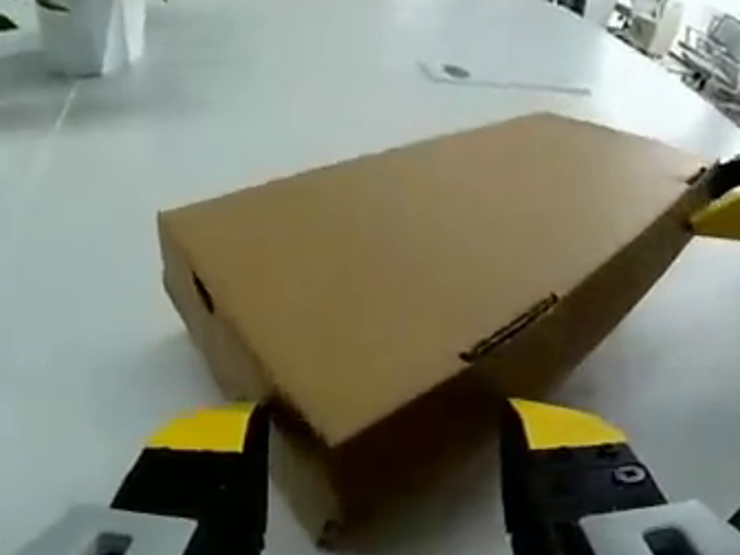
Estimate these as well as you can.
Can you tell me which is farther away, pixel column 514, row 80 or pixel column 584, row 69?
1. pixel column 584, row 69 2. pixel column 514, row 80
1.
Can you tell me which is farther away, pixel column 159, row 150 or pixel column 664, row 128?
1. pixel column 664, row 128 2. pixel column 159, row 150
1.
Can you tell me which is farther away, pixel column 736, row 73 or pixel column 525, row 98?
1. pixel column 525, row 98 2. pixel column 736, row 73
2.
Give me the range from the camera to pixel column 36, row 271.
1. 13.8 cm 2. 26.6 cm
2.
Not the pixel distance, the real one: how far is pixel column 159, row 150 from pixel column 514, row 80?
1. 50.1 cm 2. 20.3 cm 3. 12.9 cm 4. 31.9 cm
1.
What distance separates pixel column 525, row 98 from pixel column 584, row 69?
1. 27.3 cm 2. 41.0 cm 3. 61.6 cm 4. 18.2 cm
1.
